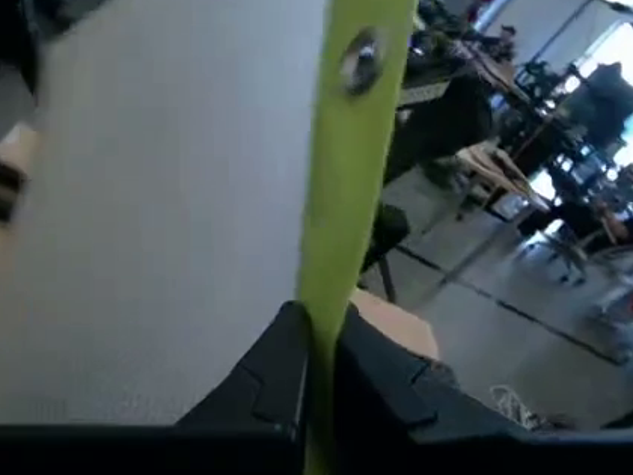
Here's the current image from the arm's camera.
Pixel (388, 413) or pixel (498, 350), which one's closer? pixel (388, 413)
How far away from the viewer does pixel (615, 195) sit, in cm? 396 centimeters
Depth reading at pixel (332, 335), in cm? 9 centimeters
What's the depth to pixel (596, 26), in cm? 418 centimeters
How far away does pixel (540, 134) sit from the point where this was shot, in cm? 371 centimeters
